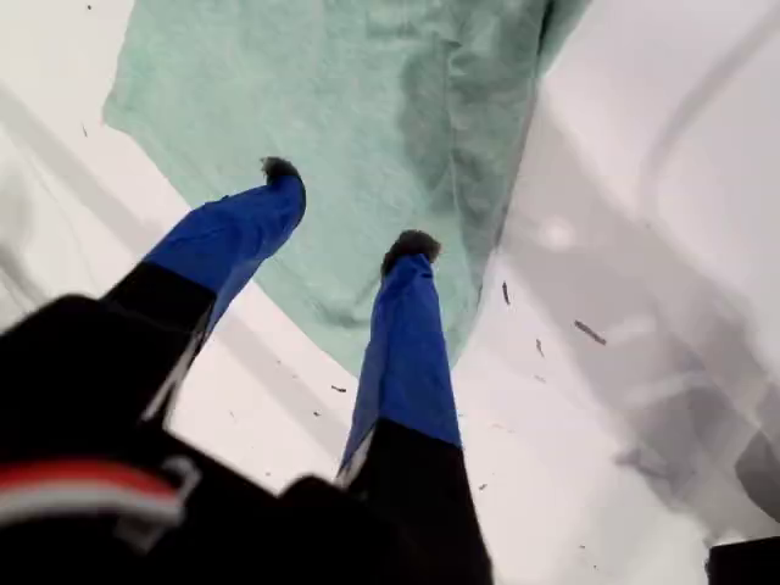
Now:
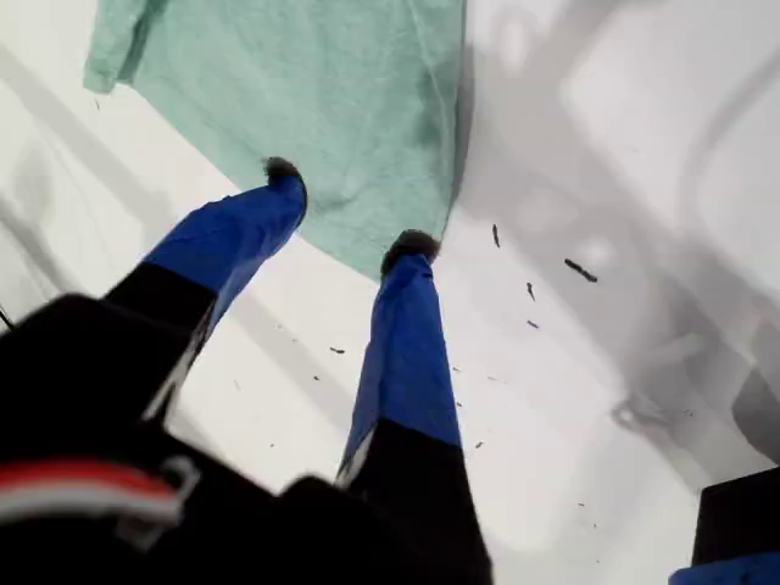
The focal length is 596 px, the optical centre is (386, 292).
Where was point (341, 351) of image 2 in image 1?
[343, 390]
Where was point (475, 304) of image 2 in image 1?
[483, 354]
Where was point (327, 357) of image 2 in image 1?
[328, 395]
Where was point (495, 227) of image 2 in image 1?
[505, 283]
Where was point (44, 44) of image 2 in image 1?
[26, 67]
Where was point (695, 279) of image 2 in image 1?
[703, 346]
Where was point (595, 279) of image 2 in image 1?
[604, 341]
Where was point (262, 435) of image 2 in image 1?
[258, 465]
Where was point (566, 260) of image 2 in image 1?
[576, 321]
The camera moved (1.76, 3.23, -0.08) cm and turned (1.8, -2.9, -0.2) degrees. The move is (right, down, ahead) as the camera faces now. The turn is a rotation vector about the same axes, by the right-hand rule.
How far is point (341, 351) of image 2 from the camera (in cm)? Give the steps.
Match in image 1: (343, 390)
Lens distortion: small
Corrected for the turn = (343, 390) rotated by (-1.8, 2.9, 0.2) degrees = (373, 409)
Parallax in y = 409 - 351 = 58 px
Pixels from centre = 409 - 292 = 117 px
Depth = (focal length * move down - pixels from centre * move ahead) / parallax = (596 * 3.23 - 117 * (-0.08)) / 58 = (1925.08 - (-9.36)) / 58 = 1934.44 / 58 = 33.4 cm
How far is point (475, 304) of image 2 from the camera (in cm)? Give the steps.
Match in image 1: (483, 354)
Lens distortion: small
Corrected for the turn = (483, 354) rotated by (-1.8, 2.9, 0.2) degrees = (514, 374)
Parallax in y = 374 - 304 = 70 px
Pixels from centre = 374 - 292 = 82 px
Depth = (focal length * move down - pixels from centre * move ahead) / parallax = (596 * 3.23 - 82 * (-0.08)) / 70 = (1925.08 - (-6.56)) / 70 = 1931.64 / 70 = 27.6 cm
